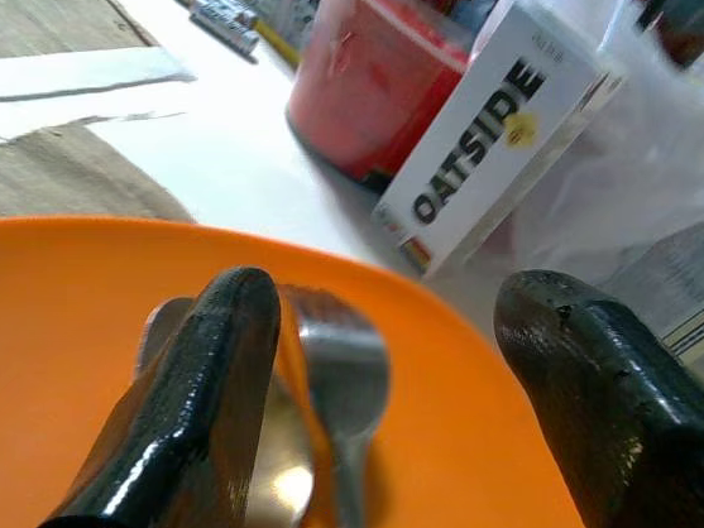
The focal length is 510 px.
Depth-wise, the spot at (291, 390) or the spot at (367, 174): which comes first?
The spot at (291, 390).
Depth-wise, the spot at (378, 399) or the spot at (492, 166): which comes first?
The spot at (378, 399).
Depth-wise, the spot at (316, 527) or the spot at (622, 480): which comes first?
The spot at (622, 480).
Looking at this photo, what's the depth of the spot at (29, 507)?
About 3.6 inches.
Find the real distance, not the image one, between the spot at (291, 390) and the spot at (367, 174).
About 6.5 inches.
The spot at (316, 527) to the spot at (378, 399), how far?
About 1.3 inches.
